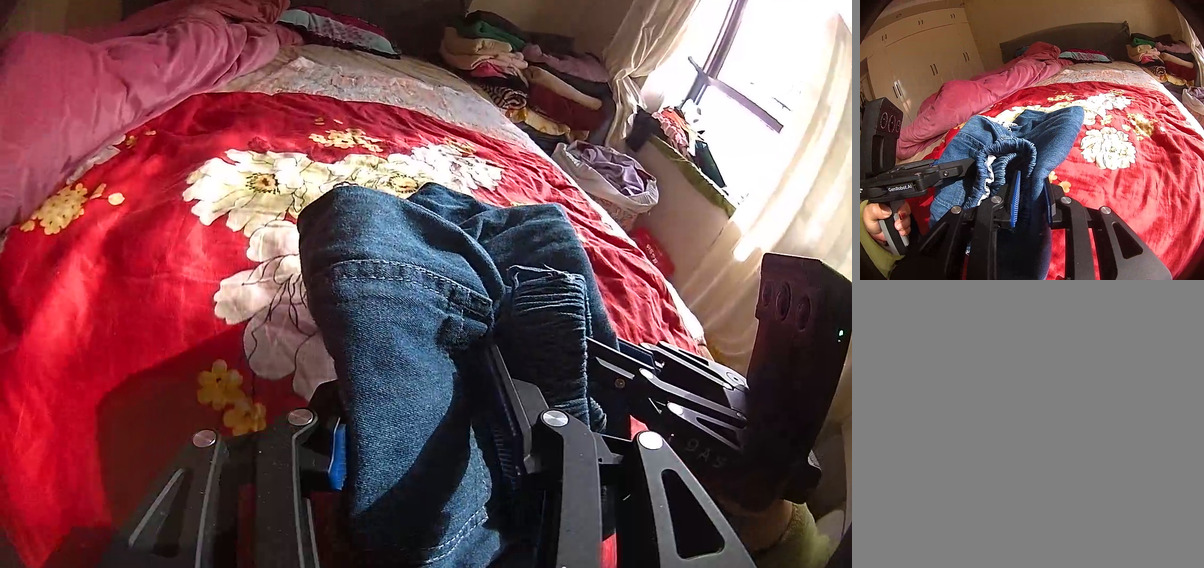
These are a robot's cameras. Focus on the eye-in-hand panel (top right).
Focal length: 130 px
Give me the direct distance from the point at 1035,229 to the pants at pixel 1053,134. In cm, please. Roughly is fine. About 9 centimeters apart.
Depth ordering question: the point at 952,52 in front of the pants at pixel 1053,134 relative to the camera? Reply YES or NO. NO
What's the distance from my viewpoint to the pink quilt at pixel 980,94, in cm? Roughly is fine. I'd say 55 centimeters.
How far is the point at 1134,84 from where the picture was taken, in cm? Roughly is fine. Maybe 47 centimeters.
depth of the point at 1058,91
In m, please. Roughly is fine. About 0.51 meters.
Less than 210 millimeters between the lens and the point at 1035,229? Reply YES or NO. YES
